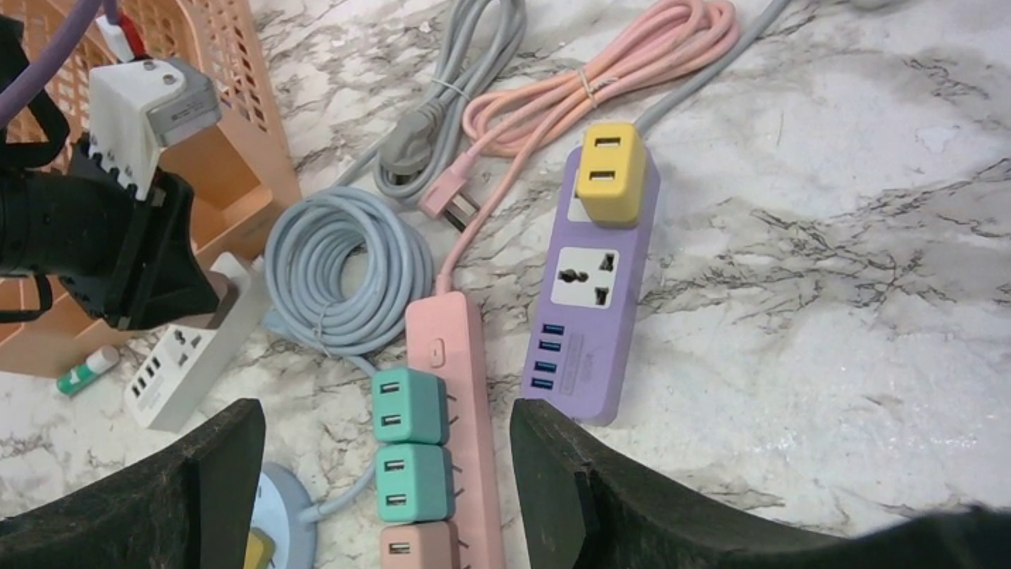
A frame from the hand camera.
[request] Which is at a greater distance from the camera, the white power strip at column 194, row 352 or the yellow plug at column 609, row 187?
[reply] the white power strip
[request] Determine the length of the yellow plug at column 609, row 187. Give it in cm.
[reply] 5.1 cm
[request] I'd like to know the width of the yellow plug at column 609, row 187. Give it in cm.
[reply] 3.4 cm
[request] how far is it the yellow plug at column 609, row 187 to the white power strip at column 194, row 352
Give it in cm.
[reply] 34.0 cm
